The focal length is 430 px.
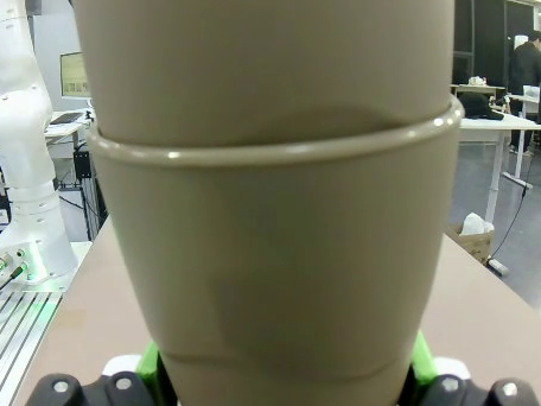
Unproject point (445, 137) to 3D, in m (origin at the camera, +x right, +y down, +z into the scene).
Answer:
(0.028, -0.010, 0.064)

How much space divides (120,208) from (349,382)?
5.7cm

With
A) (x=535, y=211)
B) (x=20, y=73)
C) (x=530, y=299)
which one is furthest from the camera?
(x=535, y=211)

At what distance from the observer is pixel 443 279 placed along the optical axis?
56.4 cm

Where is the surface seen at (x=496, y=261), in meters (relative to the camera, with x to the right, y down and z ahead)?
(1.363, 0.363, 2.303)

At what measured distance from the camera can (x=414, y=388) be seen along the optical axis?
3.83 inches

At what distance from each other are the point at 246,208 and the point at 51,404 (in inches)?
2.44

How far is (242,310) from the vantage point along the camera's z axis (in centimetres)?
7.1

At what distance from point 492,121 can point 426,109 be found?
218.9 cm

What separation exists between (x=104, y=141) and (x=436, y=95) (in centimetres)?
5.4

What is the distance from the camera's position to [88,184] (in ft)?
7.479

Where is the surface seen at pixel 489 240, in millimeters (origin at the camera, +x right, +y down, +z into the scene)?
(1254, 222, 2212)

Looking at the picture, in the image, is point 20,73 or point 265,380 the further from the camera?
point 20,73

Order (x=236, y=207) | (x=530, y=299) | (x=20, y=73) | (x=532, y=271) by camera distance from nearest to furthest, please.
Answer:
(x=236, y=207)
(x=20, y=73)
(x=530, y=299)
(x=532, y=271)

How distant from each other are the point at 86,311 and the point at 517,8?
702.1cm

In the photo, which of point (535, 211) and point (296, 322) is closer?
point (296, 322)

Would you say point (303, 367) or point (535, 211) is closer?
point (303, 367)

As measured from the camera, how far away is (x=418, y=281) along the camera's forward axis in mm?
77

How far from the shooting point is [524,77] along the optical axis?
12.442 ft

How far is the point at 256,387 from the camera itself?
0.266ft

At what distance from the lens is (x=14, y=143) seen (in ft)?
2.299

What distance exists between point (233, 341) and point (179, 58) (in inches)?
1.96

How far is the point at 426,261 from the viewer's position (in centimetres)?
7.6
